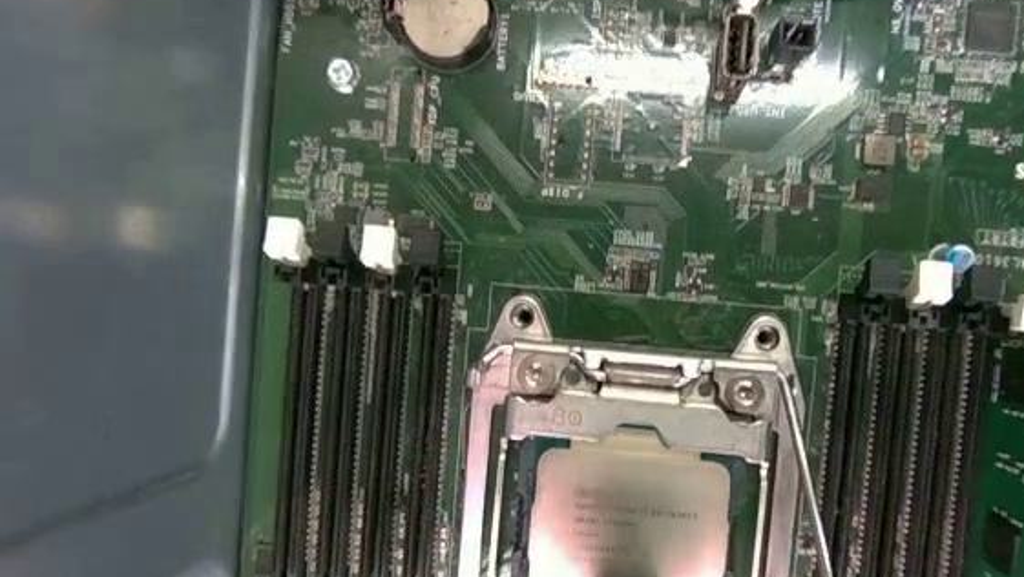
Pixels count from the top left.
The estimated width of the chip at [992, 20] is 0.4in.
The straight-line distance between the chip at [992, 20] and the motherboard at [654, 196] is 3.4in.
